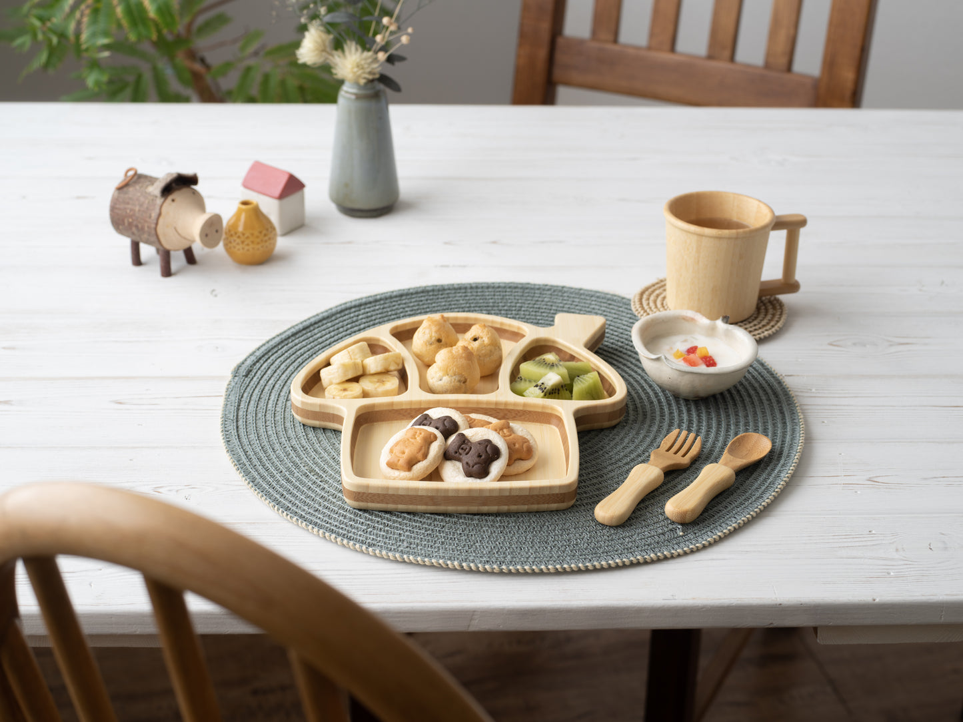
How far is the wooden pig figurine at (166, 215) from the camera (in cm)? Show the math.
Opposite edges: (110, 220), (222, 221)
True span: about 13.7 cm
Span in the image = sqrt((222 - 110)^2 + (221 - 220)^2) = 112 px
Focal length: about 860 px
Depth = focal length * true span / span in the image = 860 * 13.7 / 112 = 105.2 cm
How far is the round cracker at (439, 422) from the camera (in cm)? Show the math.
Opposite edges: (410, 424), (469, 427)
True span: about 5.2 cm
Span in the image = sqrt((469 - 410)^2 + (427 - 424)^2) = 59 px
Depth = focal length * true span / span in the image = 860 * 5.2 / 59 = 75.8 cm
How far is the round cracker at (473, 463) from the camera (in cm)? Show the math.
Opposite edges: (444, 454), (508, 454)
True span: about 5.3 cm
Span in the image = 508 - 444 = 64 px
Depth = focal length * true span / span in the image = 860 * 5.3 / 64 = 71.2 cm
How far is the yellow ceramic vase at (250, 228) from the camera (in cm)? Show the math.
Opposite edges: (249, 199), (249, 264)
True span: about 8.2 cm
Span in the image = 264 - 199 = 65 px
Depth = focal length * true span / span in the image = 860 * 8.2 / 65 = 108.5 cm
